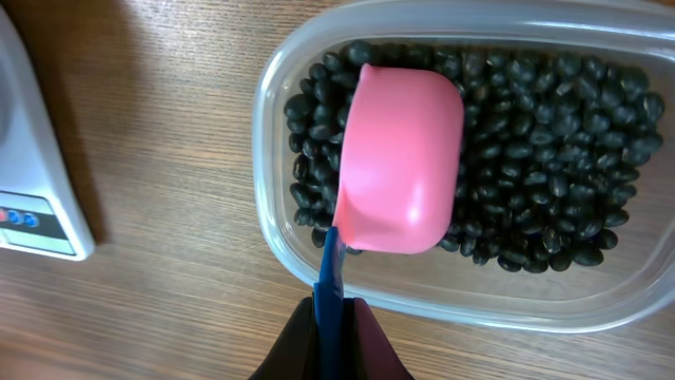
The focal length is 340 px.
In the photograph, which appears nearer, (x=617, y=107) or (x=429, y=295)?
(x=617, y=107)

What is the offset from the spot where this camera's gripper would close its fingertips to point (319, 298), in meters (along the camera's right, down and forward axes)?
(-0.003, -0.009, -0.013)

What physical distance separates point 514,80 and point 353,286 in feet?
0.548

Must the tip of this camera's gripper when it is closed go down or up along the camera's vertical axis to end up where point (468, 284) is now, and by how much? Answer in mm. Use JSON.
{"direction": "down", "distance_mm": 27}

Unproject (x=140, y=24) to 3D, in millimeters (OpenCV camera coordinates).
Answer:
(-110, -94, 194)

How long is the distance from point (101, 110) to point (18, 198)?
95 millimetres

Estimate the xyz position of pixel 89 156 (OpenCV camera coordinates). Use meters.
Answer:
(-0.174, -0.023, 0.242)

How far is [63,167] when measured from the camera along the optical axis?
236mm

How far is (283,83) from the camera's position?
12.0 cm

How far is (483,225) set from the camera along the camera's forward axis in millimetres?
159

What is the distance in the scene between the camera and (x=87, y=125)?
23.0cm

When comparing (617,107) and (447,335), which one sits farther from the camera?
(447,335)

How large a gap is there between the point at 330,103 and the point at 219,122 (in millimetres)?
103

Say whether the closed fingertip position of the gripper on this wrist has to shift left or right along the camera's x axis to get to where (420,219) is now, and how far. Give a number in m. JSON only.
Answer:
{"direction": "right", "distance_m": 0.031}

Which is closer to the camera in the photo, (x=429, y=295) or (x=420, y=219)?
(x=420, y=219)

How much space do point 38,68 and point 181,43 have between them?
0.352 feet

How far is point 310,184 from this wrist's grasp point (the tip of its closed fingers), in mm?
67

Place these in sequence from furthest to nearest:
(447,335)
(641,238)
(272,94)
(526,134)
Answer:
(447,335), (641,238), (526,134), (272,94)

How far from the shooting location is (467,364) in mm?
253

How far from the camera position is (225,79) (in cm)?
19.8

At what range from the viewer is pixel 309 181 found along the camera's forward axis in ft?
0.488

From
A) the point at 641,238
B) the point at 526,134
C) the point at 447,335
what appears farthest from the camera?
the point at 447,335

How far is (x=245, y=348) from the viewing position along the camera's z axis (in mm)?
297

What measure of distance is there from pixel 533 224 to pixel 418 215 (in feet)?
0.211

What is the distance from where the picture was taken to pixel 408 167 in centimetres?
11.9

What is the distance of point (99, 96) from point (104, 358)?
281 mm

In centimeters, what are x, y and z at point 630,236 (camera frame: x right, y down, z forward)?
(16.6, 2.7, 18.9)
